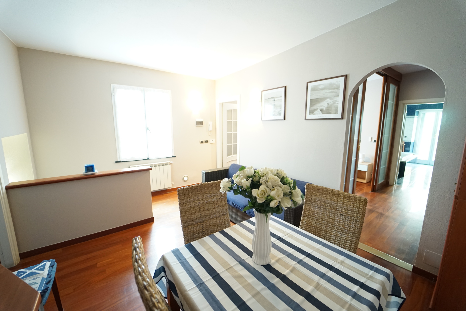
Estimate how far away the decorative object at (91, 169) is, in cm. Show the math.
Opposite edges: (83, 172), (97, 171)
Actual size ≈ 18.9 cm
Apparent size = √((97 − 83)² + (172 − 171)²) = 14 px
Focal length ≈ 180 px
Depth = focal length × actual size ÷ apparent size = 180 × 18.9 ÷ 14 = 243.0 cm
